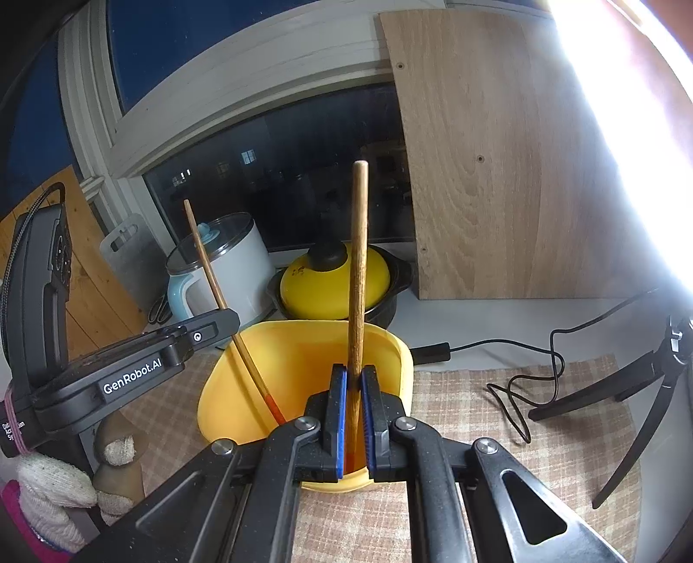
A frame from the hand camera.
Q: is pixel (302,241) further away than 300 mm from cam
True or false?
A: true
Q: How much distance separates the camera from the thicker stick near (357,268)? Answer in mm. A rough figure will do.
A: 99 mm
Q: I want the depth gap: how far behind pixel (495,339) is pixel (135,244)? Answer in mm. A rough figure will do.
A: 174 mm
